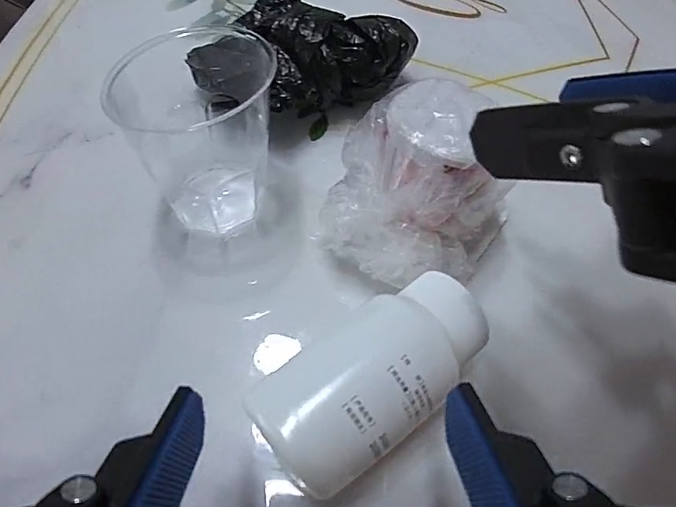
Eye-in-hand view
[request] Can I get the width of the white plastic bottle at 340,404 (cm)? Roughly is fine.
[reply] The white plastic bottle at 340,404: about 4 centimeters.
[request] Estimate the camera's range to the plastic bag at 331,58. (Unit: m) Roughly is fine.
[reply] Around 0.23 meters.
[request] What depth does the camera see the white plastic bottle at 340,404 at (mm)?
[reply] Close to 138 millimeters.
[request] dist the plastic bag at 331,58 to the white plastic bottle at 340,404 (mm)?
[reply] I get 171 millimeters.
